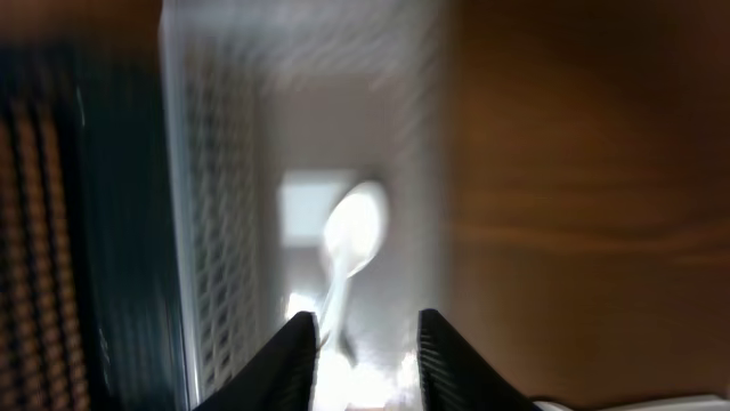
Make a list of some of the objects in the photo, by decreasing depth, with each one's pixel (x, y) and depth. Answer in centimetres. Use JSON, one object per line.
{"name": "white plastic spoon", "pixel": [354, 233], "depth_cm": 25.8}
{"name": "white plastic basket", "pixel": [259, 94], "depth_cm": 24.6}

